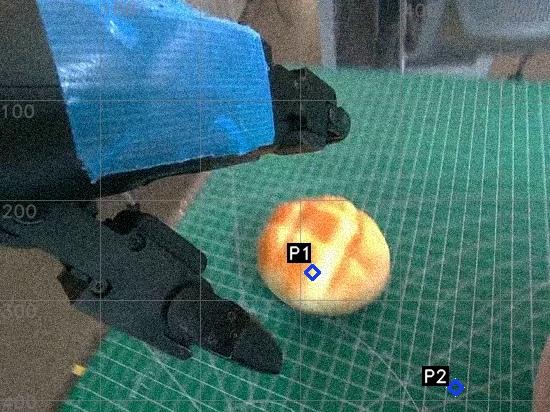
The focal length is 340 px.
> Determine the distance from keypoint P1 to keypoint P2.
0.097 meters
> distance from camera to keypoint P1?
0.174 meters
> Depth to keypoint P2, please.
0.175 meters
